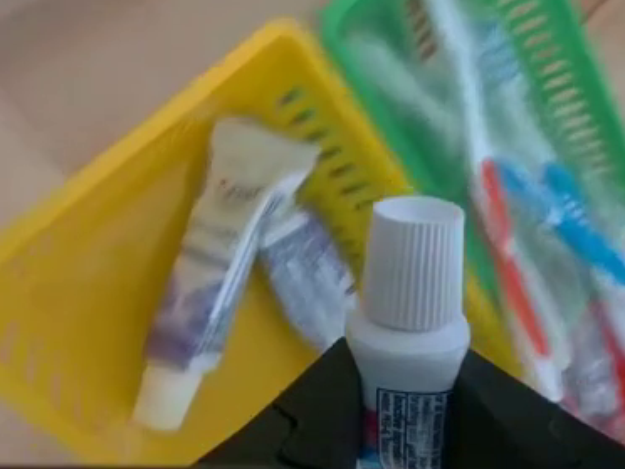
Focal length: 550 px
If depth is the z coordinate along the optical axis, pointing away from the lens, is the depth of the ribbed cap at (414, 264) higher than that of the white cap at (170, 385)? no
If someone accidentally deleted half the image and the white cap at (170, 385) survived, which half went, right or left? right
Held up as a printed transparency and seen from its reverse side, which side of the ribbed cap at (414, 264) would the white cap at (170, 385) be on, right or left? right
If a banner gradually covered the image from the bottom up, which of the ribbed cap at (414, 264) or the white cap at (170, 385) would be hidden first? the white cap
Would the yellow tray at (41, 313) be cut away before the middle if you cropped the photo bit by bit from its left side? yes
